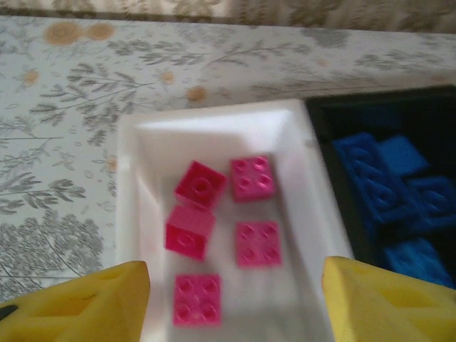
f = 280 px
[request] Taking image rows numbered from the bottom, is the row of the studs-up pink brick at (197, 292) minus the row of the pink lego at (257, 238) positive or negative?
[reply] Negative.
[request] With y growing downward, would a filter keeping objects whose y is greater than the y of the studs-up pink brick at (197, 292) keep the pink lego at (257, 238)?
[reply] No.
